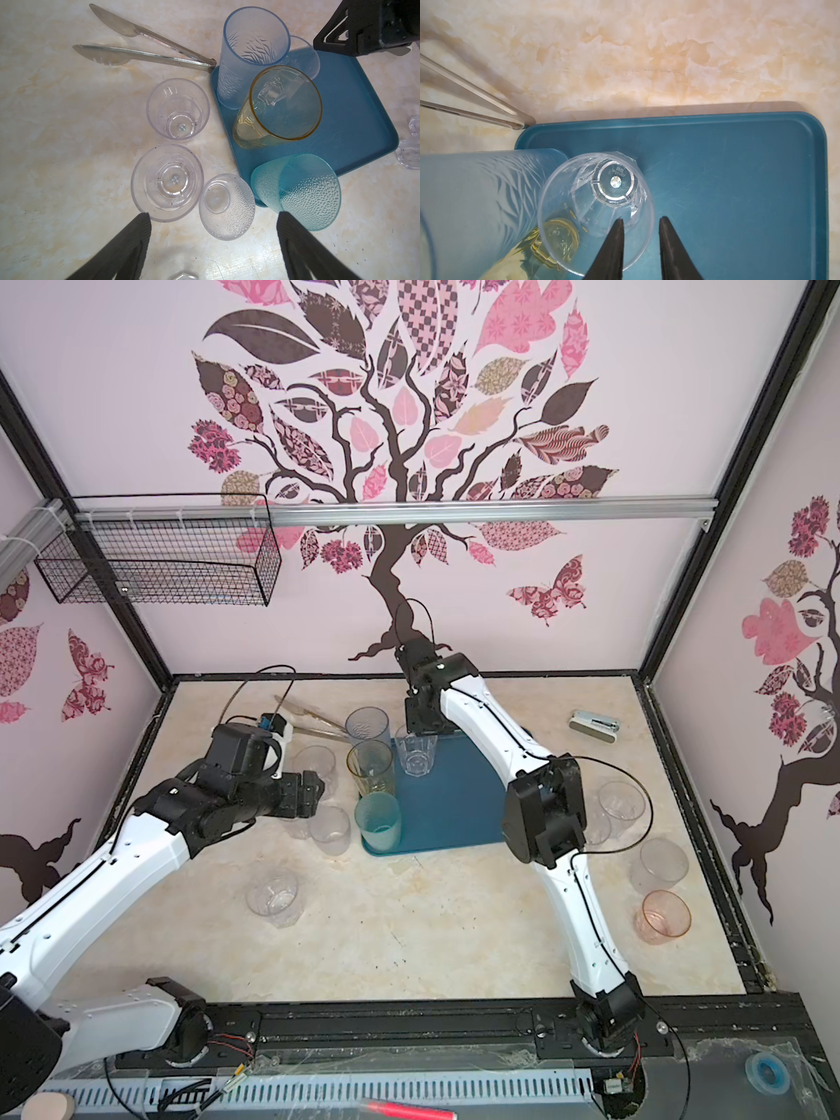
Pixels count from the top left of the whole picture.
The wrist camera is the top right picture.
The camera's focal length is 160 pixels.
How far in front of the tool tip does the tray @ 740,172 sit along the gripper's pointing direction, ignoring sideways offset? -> 10 centimeters.
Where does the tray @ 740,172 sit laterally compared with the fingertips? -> Right: 12 centimeters.
